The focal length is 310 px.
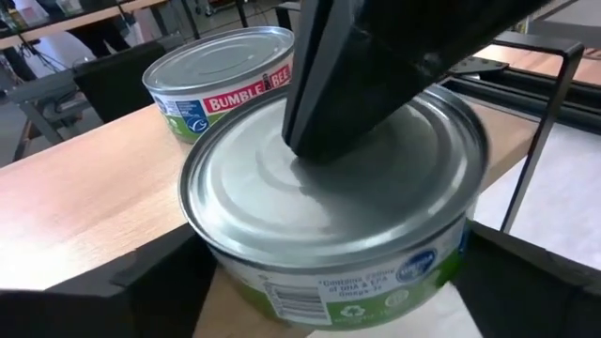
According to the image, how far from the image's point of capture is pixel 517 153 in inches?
4.73

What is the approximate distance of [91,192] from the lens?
0.150 meters

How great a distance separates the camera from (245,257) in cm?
6.9

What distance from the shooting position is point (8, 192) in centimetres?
16.7

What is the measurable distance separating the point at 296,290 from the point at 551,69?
0.516 metres

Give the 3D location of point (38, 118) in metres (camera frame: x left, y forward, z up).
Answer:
(2.013, 2.291, 0.409)

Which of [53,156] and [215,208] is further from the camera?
[53,156]

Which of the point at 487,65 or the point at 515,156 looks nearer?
the point at 515,156

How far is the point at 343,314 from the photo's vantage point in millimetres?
73

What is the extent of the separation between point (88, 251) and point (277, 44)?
0.131 meters

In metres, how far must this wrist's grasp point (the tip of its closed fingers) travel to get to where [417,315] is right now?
0.155

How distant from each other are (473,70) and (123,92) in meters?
2.363

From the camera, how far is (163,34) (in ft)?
8.858

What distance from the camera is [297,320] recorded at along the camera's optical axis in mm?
79

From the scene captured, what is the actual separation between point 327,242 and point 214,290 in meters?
0.047

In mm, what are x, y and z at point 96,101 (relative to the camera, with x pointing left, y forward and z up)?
(1444, 2101, 492)

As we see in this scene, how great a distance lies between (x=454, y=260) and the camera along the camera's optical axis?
7.7 centimetres

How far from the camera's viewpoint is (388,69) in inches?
2.57

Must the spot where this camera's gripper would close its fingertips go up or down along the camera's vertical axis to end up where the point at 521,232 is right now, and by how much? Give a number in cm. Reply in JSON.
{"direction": "down", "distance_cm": 3.1}

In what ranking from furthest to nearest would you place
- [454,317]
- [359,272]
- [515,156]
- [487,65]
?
[487,65] → [454,317] → [515,156] → [359,272]

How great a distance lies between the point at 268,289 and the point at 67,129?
3.222 metres

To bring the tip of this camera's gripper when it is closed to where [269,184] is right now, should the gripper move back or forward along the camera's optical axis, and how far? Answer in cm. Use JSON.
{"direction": "back", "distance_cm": 2.6}

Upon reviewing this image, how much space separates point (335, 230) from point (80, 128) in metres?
3.177

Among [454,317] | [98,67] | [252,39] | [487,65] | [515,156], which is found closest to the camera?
[515,156]

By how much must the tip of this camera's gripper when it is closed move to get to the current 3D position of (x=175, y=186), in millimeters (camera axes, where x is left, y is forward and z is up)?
(69, 30, 13)

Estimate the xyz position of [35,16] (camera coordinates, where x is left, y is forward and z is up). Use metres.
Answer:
(1.852, 2.085, 1.078)

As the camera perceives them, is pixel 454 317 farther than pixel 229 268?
Yes
